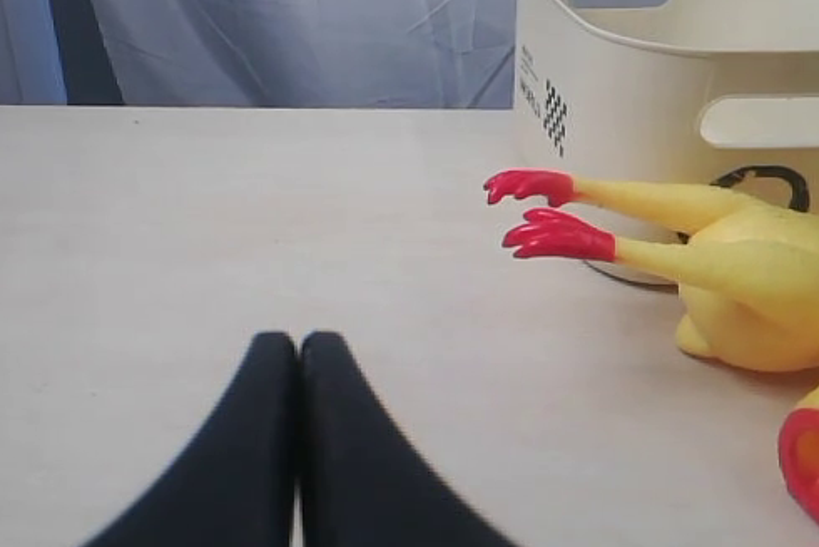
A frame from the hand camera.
Prompt: Relative to the gripper, how far over to the left or right is the small rubber chicken at (749, 270)?
Response: Right by 19.3 cm

Prompt: How deep is the red feet at (552, 233) relative to the fingertips, in the gripper's pointing direction?
Response: Roughly 22.2 cm

Prompt: I'd like the distance from the camera to the small rubber chicken at (749, 270).
Response: Roughly 35.4 cm

Prompt: Check whether the red feet at (552, 233) lies right of the TCP. (Y/N)
Response: Y

